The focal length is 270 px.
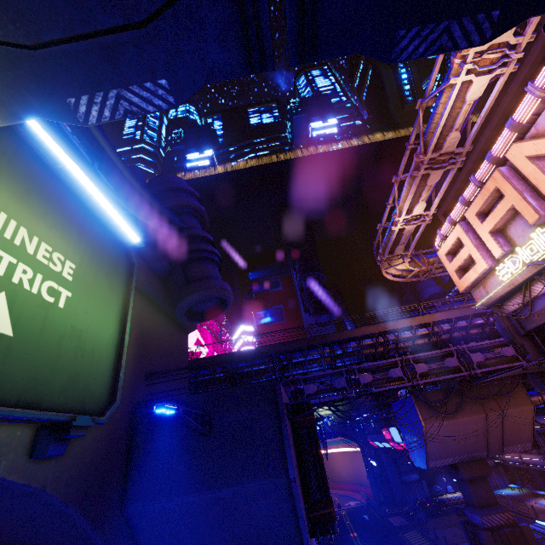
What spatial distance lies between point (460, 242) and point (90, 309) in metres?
20.4

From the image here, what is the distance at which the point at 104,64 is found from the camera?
3256 mm

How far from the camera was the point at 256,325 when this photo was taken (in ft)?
235

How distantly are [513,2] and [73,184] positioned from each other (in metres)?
9.21

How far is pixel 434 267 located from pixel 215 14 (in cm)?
2923

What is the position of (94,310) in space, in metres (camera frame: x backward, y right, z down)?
(-7.32, -4.80, 1.02)

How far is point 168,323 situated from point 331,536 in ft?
33.8

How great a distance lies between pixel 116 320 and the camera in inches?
323

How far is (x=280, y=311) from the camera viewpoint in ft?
252

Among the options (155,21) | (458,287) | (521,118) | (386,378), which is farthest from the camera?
(386,378)

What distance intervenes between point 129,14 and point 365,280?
8002 cm

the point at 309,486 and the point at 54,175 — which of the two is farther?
the point at 309,486

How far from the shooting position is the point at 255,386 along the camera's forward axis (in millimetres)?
9188

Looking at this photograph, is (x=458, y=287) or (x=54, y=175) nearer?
(x=54, y=175)

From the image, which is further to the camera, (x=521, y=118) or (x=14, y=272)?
(x=521, y=118)

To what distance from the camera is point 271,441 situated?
27.2 feet

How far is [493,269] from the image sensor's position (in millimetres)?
15742

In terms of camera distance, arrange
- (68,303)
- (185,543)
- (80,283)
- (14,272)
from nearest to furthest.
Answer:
(14,272), (68,303), (80,283), (185,543)

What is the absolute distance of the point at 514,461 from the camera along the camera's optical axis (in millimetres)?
41938

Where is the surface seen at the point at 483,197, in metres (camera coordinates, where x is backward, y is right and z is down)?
(-14.78, 11.43, -4.09)

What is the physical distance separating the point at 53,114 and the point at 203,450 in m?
8.98

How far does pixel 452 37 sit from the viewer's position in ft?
11.7

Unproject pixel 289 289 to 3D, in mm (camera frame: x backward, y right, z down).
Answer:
(-79750, 4860, 4860)
